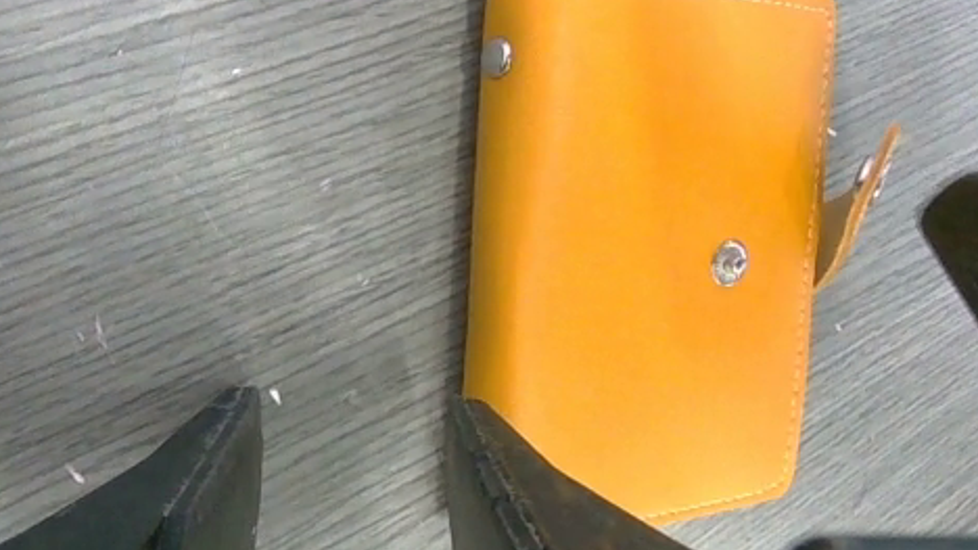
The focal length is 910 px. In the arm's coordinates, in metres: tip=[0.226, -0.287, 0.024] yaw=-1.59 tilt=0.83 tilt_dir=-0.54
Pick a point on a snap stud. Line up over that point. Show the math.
Snap stud: at (730, 264)
Going straight down, the gripper lands at: (318, 400)
Offset right in the image ≈ 0.078 m
Offset up in the image ≈ 0.021 m
Image right, in the arm's axes = (cos(yaw), sin(yaw)) = (cos(-1.59), sin(-1.59)) = (-0.019, -1.000)
Image up, in the arm's axes = (-sin(yaw), cos(yaw)) = (1.000, -0.019)
Move = offset right × image right + offset up × image up = 0.078 × (-0.019, -1.000) + 0.021 × (1.000, -0.019) = (0.020, -0.078) m
Goal = tip + move = (0.226, -0.287) + (0.020, -0.078) = (0.246, -0.365) m
Distance to move = √(0.020² + (-0.078)²) = 0.081 m
Lined up to begin with (within 0.02 m)? 0.081 ≥ 0.02, so no
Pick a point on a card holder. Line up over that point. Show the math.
Card holder: at (650, 220)
Going straight down, the gripper lands at: (318, 400)
Offset right in the image ≈ 0.056 m
Offset up in the image ≈ 0.030 m
Image right, in the arm's axes = (cos(yaw), sin(yaw)) = (cos(-1.59), sin(-1.59)) = (-0.019, -1.000)
Image up, in the arm's axes = (-sin(yaw), cos(yaw)) = (1.000, -0.019)
Move = offset right × image right + offset up × image up = 0.056 × (-0.019, -1.000) + 0.030 × (1.000, -0.019) = (0.029, -0.057) m
Goal = tip + move = (0.226, -0.287) + (0.029, -0.057) = (0.255, -0.344) m
Distance to move = √(0.029² + (-0.057)²) = 0.064 m
Lined up to begin with (within 0.02 m)? 0.064 ≥ 0.02, so no
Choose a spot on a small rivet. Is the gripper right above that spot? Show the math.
Small rivet: at (498, 57)
Going straight down, the gripper lands at: (318, 400)
Offset right in the image ≈ 0.027 m
Offset up in the image ≈ 0.059 m
Image right, in the arm's axes = (cos(yaw), sin(yaw)) = (cos(-1.59), sin(-1.59)) = (-0.019, -1.000)
Image up, in the arm's axes = (-sin(yaw), cos(yaw)) = (1.000, -0.019)
Move = offset right × image right + offset up × image up = 0.027 × (-0.019, -1.000) + 0.059 × (1.000, -0.019) = (0.058, -0.028) m
Goal = tip + move = (0.226, -0.287) + (0.058, -0.028) = (0.284, -0.315) m
Distance to move = √(0.058² + (-0.028)²) = 0.064 m
Lined up (within 0.02 m)? 0.064 ≥ 0.02, so no
